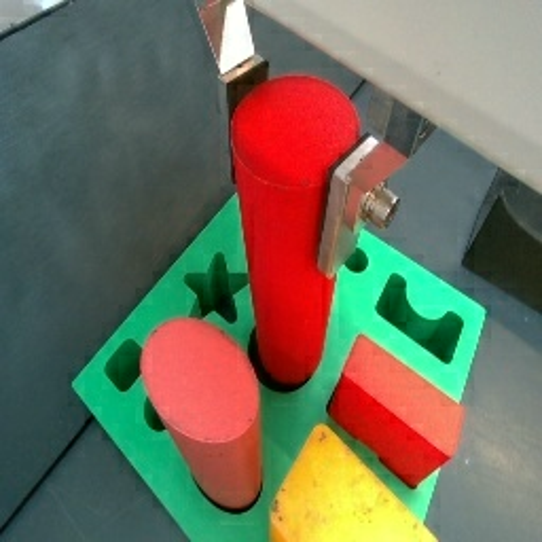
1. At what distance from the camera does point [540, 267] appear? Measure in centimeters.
30.0 cm
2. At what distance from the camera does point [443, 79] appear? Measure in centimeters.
6.4 cm
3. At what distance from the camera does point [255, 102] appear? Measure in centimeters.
13.2 cm
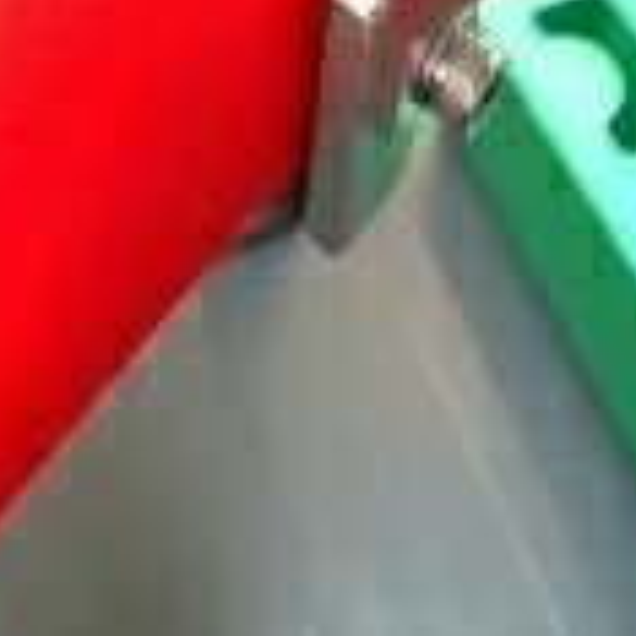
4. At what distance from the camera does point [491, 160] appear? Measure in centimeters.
35.9 cm
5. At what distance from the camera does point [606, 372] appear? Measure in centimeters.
32.5 cm
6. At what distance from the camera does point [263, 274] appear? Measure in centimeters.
34.0 cm
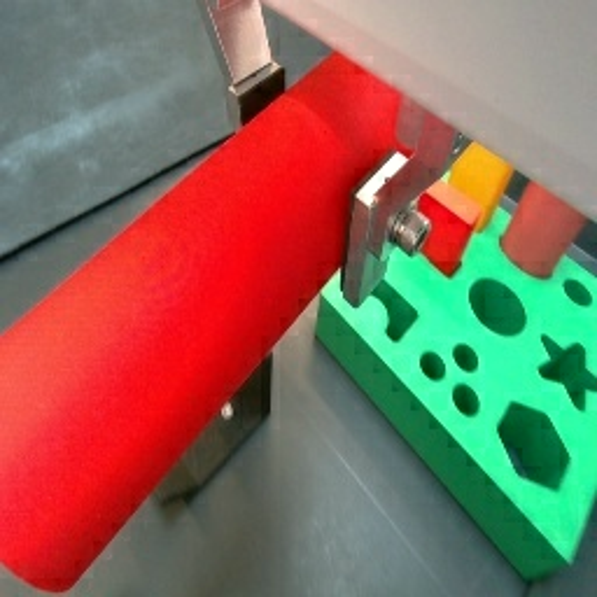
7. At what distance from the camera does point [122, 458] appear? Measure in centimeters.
9.6 cm
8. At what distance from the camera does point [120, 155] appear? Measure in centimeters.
44.7 cm
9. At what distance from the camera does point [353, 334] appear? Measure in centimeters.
32.1 cm
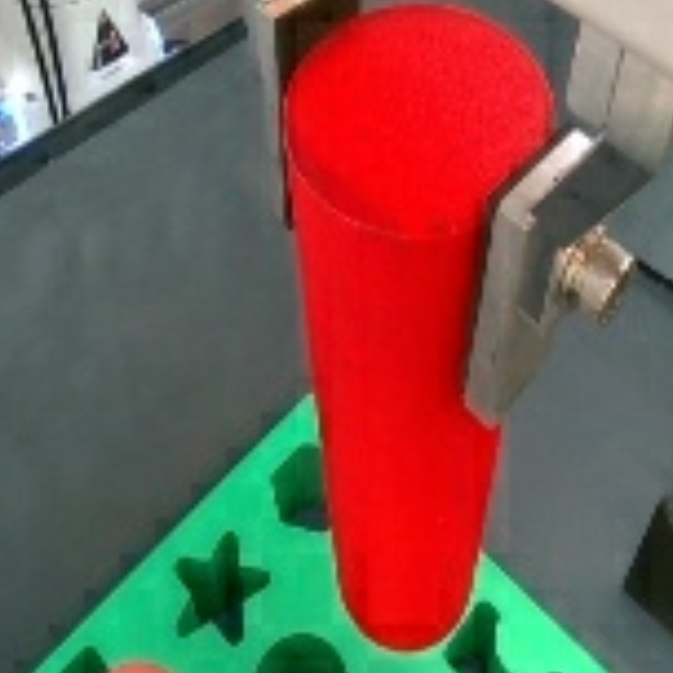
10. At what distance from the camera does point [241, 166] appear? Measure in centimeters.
48.8 cm
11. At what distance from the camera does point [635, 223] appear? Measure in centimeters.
60.9 cm
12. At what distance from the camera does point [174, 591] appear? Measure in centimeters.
39.2 cm
